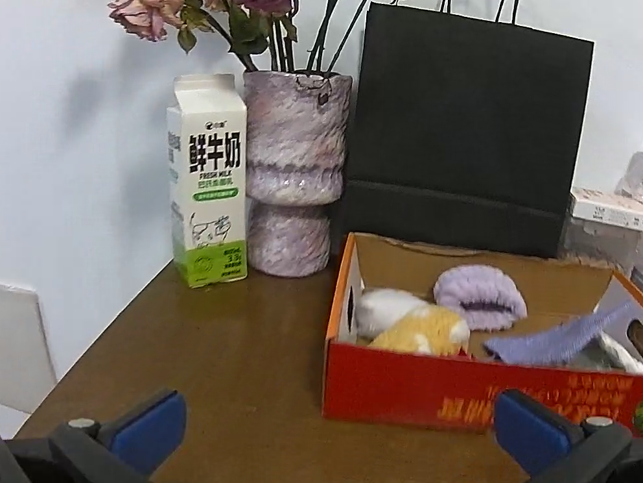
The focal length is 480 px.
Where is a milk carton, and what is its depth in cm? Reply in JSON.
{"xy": [208, 180], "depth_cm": 49.5}
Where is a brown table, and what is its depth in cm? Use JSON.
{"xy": [227, 362], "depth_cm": 41.6}
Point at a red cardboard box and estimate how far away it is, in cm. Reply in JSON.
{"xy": [472, 400], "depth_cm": 34.0}
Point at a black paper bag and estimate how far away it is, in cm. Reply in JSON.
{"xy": [465, 134], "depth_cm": 49.8}
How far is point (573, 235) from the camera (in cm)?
53.3
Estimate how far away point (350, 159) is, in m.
0.53
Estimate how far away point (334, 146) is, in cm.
52.6
